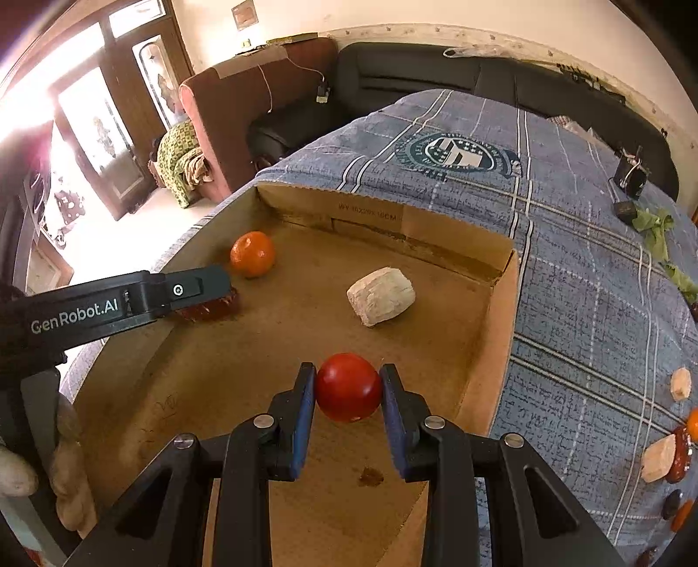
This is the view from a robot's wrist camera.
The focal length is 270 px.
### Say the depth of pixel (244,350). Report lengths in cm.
15.1

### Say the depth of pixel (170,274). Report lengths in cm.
10.9

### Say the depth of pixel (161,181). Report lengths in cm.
194.9

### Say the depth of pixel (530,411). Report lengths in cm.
11.4

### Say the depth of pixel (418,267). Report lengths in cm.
17.0

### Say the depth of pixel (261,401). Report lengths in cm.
13.2

